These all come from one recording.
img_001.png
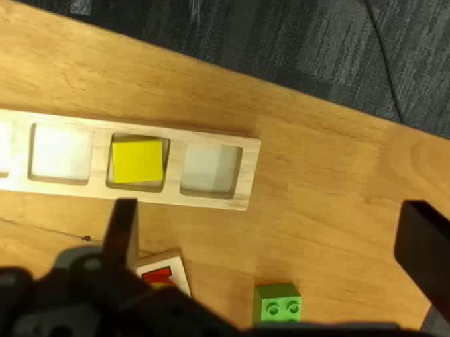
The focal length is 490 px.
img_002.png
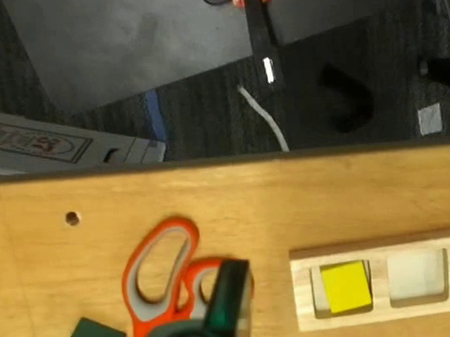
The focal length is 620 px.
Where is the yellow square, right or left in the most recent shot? right
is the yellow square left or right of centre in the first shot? left
